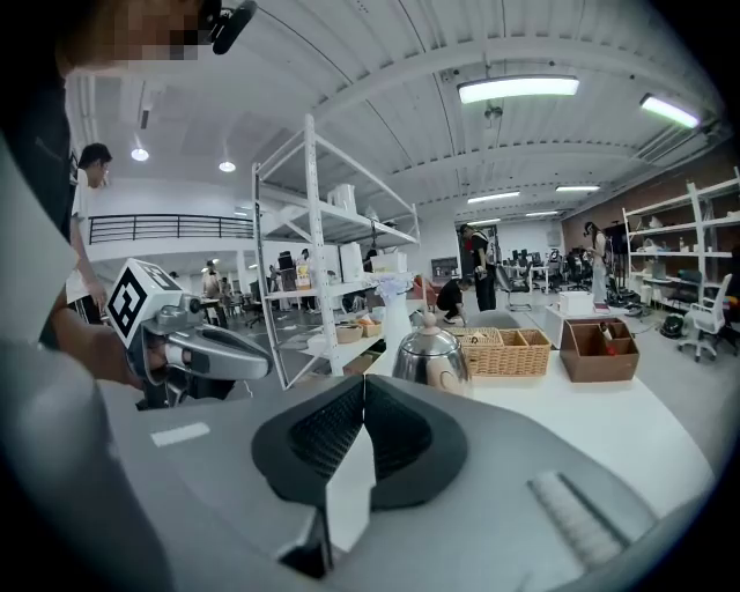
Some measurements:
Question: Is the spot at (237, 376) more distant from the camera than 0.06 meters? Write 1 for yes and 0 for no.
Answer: 1

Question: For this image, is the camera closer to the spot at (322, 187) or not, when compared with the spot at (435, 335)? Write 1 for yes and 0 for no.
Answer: 0

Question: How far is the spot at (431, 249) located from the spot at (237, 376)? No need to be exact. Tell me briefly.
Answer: Roughly 5.8 meters.

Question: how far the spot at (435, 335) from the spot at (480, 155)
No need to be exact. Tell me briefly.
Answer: About 3.5 meters, straight-line.

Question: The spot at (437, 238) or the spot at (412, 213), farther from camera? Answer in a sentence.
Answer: The spot at (437, 238) is deeper.

